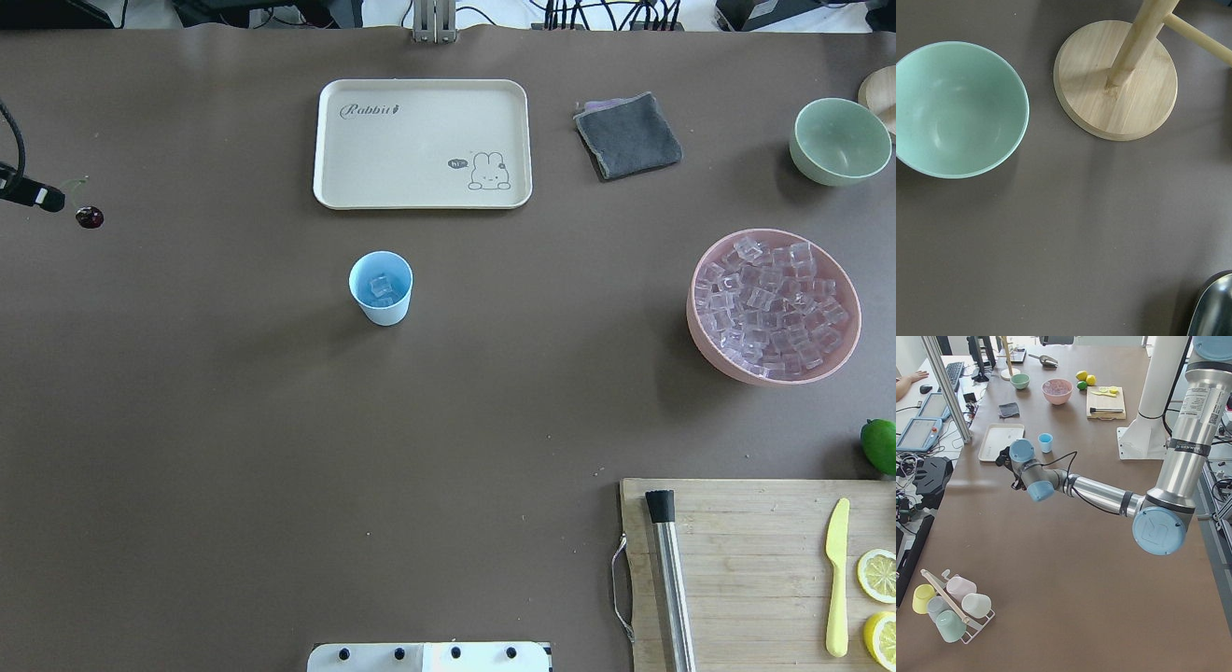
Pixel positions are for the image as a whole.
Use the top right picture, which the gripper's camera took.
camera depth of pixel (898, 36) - 41 cm.
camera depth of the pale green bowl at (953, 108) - 39 cm.
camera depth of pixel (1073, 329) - 36 cm.
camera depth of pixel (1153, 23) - 30 cm.
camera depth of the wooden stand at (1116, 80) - 41 cm.
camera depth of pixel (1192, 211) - 41 cm.
